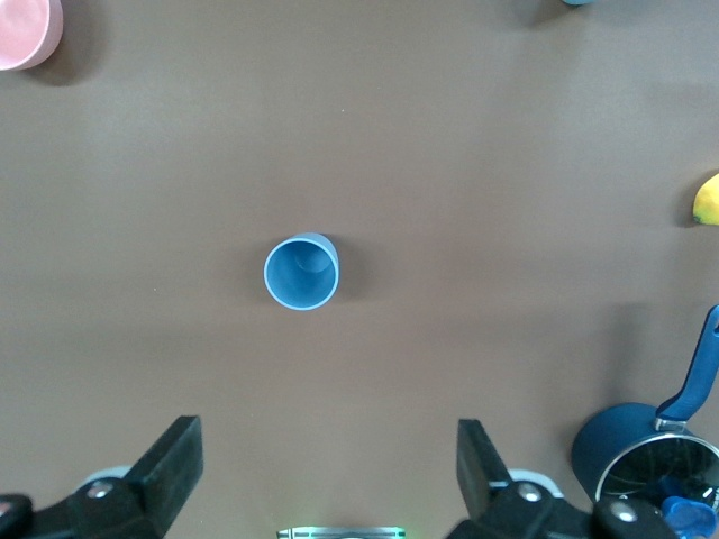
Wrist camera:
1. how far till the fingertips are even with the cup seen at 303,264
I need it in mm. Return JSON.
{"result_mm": 395}
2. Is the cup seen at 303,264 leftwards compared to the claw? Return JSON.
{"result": true}
